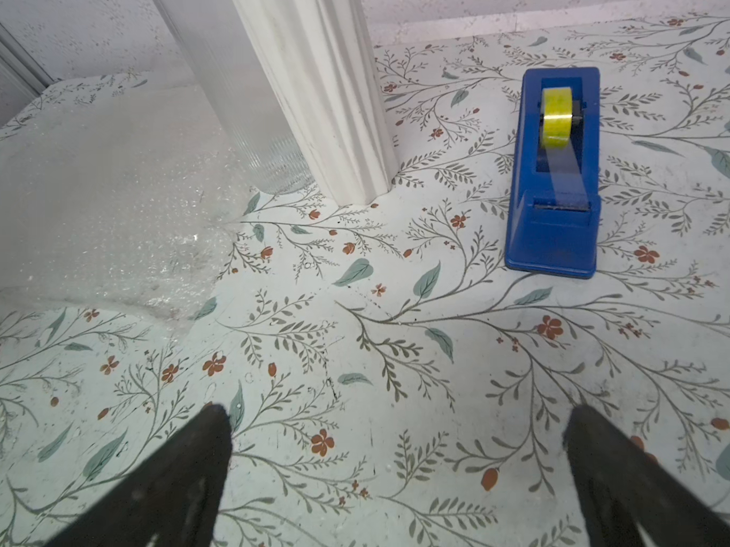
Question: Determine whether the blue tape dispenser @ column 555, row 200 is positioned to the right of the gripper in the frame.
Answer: Yes.

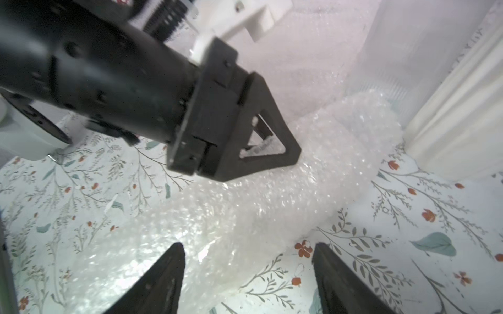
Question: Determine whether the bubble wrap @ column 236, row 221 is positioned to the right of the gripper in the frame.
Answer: No.

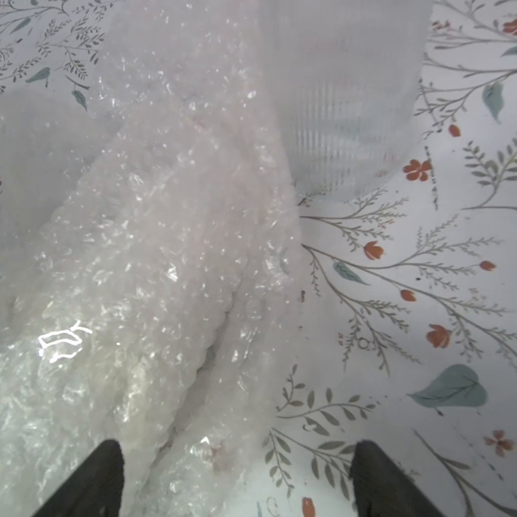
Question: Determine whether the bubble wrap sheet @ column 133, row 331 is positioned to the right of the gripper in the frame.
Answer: No.

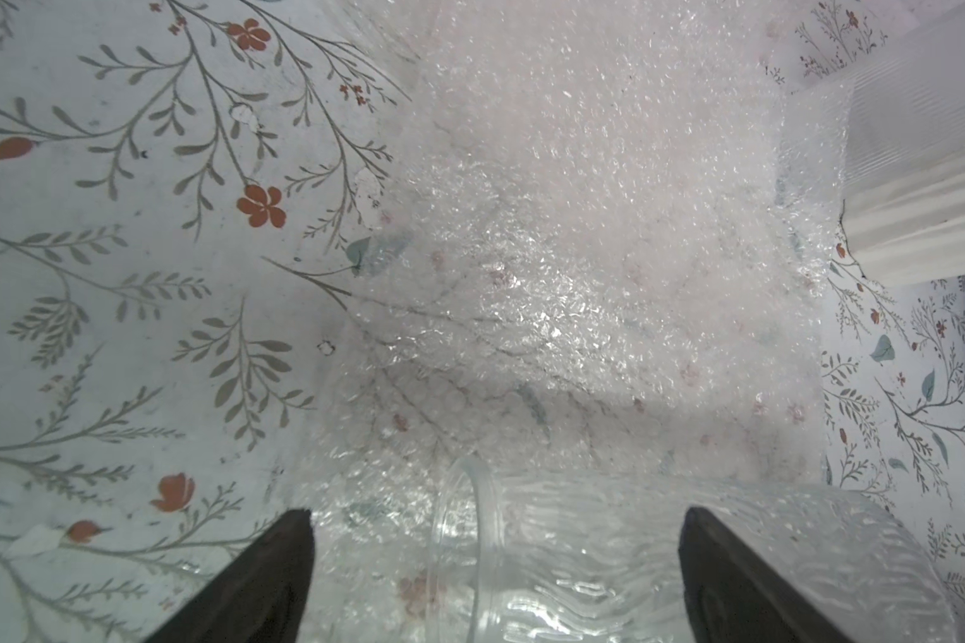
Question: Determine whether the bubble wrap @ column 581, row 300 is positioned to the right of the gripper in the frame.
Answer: Yes.

